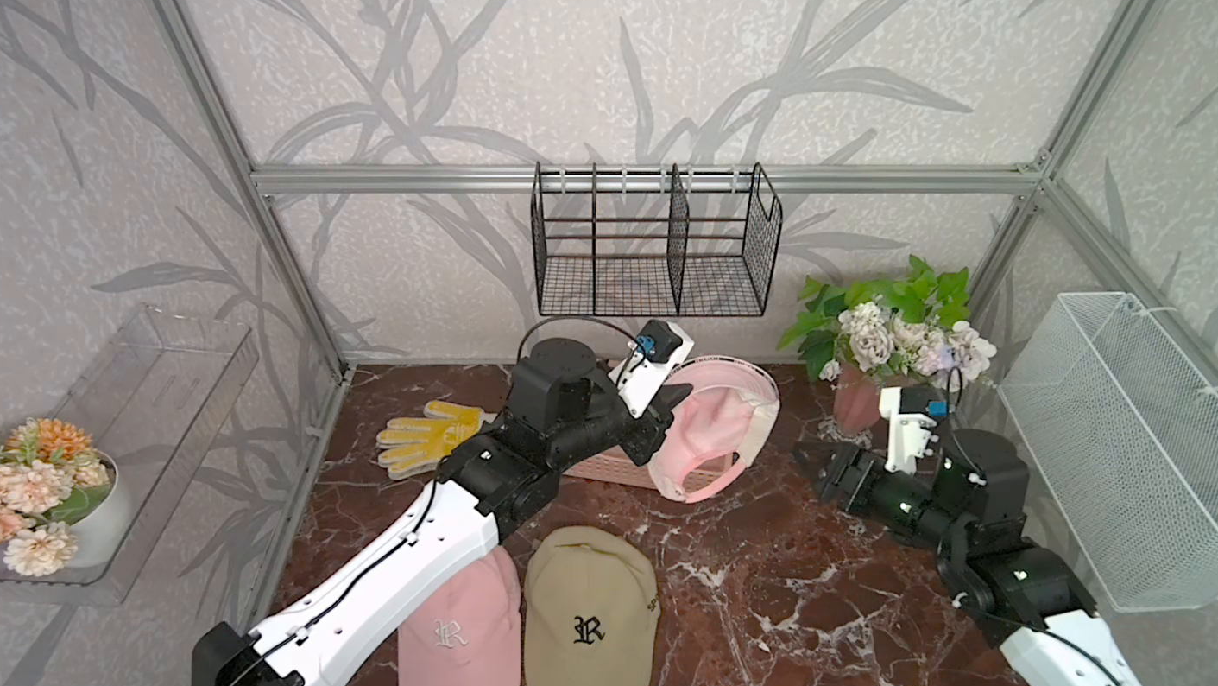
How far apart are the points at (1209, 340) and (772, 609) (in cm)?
61.2
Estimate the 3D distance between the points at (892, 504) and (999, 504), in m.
0.11
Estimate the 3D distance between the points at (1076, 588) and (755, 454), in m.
0.39
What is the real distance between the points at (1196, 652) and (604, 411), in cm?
75.3
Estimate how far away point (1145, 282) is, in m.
0.80
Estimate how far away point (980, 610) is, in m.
0.52
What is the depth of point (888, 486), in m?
0.64
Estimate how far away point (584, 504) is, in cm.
103.4
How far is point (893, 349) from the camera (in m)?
0.86
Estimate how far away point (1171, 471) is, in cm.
62.5
